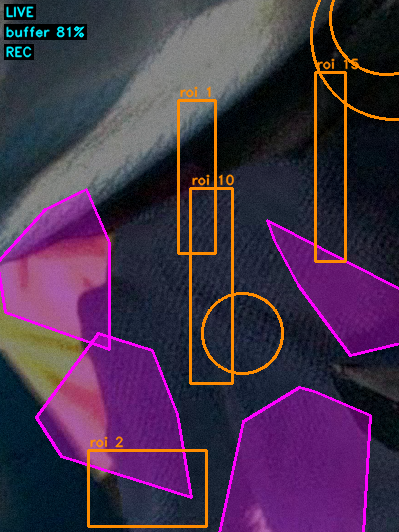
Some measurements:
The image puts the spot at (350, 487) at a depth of fourteen centimetres.
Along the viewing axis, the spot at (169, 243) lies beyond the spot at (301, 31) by two centimetres.
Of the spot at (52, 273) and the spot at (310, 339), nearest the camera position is the spot at (310, 339).
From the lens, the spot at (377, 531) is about fourteen centimetres away.
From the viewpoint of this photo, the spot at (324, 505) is fourteen centimetres away.
